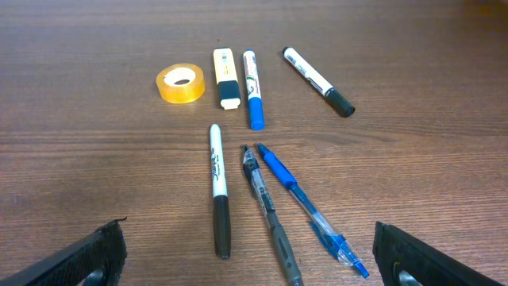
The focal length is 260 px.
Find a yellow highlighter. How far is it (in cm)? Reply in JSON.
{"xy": [226, 78], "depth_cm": 30.9}
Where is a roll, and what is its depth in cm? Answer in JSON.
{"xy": [180, 79], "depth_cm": 30.9}
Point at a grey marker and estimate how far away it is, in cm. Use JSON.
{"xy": [251, 166], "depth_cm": 23.9}
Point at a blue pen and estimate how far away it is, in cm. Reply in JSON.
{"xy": [334, 241], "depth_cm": 19.8}
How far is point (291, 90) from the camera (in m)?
0.323
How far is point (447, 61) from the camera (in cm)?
37.2
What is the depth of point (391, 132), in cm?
28.2
